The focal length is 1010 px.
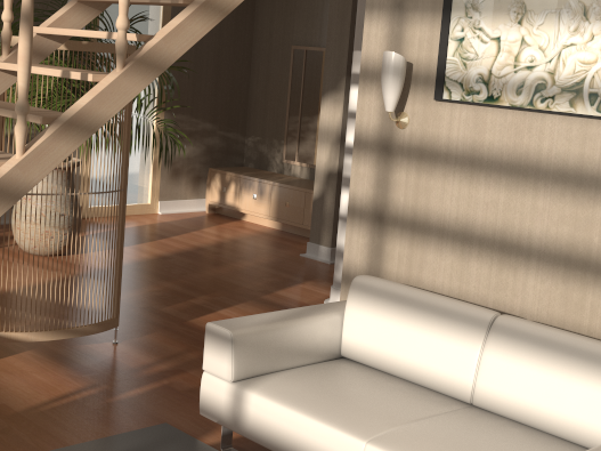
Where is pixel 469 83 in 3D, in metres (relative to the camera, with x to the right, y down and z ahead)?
(0.74, -0.62, 4.41)

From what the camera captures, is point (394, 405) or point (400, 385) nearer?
point (394, 405)

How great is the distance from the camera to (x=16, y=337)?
203 inches

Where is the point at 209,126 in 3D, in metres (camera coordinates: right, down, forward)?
(-0.92, -1.00, 10.14)

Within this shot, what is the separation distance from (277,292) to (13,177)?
358cm

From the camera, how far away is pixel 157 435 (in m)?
3.59

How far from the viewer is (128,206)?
962 centimetres

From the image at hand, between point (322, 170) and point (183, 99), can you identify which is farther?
point (183, 99)

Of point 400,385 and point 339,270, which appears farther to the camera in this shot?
point 339,270

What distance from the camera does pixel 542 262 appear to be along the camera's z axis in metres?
4.23

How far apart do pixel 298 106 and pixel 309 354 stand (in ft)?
19.4

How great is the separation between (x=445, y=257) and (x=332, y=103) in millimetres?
3742

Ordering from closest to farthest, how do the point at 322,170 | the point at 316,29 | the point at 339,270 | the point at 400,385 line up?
the point at 400,385
the point at 339,270
the point at 322,170
the point at 316,29

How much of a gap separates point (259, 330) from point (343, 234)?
2755 mm

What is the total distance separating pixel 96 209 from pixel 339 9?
9.97ft

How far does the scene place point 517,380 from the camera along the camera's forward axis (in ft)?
12.4

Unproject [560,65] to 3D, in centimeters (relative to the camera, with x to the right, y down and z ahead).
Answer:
(105, -65, 409)

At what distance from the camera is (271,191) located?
9436mm

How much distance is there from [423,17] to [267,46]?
5.75 meters

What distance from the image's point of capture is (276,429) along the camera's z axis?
3796mm

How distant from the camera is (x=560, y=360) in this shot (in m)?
3.67

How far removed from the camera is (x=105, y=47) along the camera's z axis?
5.12 meters

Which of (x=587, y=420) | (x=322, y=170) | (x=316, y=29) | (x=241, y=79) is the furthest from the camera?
(x=241, y=79)
